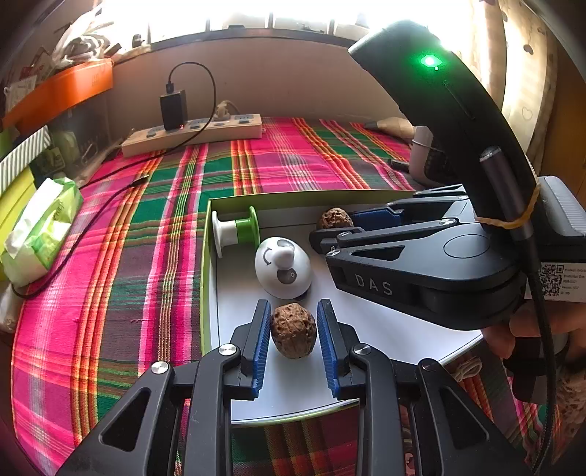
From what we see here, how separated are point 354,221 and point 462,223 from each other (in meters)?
0.102

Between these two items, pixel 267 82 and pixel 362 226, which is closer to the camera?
pixel 362 226

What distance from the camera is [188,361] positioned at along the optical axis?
11.1 centimetres

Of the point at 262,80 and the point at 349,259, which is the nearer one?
the point at 349,259

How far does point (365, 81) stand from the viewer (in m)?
0.418

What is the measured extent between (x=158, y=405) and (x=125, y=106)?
22.58 inches

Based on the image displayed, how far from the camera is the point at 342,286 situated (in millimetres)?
103

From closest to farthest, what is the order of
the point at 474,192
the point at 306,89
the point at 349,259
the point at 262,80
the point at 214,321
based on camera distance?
the point at 474,192
the point at 349,259
the point at 214,321
the point at 262,80
the point at 306,89

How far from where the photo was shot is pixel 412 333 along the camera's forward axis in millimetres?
133

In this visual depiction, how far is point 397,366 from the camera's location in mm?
68

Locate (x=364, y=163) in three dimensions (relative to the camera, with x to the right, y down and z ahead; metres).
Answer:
(0.104, -0.123, 0.297)

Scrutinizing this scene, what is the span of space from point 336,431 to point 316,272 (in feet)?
0.357

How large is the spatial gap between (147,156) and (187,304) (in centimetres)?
29.2

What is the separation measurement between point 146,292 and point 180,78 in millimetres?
465

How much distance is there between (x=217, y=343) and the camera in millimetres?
117

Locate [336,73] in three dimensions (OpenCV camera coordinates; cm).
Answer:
(10.1, -40.6, 39.7)

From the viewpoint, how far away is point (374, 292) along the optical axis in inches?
3.26

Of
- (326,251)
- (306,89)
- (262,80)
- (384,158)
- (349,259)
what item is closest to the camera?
(349,259)

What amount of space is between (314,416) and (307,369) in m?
0.044

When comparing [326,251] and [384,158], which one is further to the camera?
[384,158]

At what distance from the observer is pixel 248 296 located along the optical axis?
14.4 centimetres

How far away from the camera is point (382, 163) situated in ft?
1.032

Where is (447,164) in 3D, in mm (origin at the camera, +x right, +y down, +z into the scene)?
(214, -116, 242)
